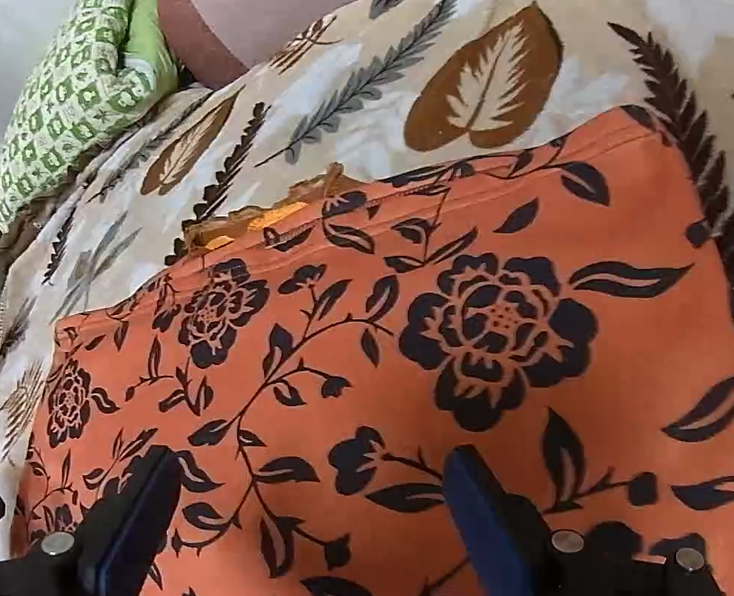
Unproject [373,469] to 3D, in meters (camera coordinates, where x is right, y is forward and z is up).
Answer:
(0.004, 0.167, -0.065)

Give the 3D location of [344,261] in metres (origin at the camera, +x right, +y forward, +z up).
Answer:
(-0.012, 0.241, 0.019)

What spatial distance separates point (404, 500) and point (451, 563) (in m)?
0.030

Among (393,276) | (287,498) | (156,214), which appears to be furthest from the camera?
(156,214)

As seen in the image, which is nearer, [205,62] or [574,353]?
[574,353]

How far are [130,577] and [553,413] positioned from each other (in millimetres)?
137

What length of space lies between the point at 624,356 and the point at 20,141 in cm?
87.8

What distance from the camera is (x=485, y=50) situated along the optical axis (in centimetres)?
30.9

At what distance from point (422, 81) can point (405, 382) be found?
0.827ft

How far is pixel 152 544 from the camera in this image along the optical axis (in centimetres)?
7.9

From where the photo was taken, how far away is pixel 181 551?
18.1cm

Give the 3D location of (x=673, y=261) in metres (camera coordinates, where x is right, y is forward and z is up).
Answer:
(0.117, 0.144, 0.015)

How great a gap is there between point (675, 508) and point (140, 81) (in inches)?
27.42

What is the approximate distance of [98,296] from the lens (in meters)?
0.432

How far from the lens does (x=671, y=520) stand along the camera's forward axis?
0.346 feet

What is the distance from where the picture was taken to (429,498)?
0.494 feet

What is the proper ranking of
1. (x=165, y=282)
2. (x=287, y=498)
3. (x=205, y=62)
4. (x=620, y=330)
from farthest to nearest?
1. (x=205, y=62)
2. (x=165, y=282)
3. (x=287, y=498)
4. (x=620, y=330)

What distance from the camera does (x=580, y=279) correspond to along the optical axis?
0.167 metres

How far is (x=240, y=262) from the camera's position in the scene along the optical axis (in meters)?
0.284

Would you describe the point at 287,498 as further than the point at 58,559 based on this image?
Yes

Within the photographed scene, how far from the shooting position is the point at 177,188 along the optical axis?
18.21 inches

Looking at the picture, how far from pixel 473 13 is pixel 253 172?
0.246 metres

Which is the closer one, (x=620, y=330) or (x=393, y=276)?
(x=620, y=330)
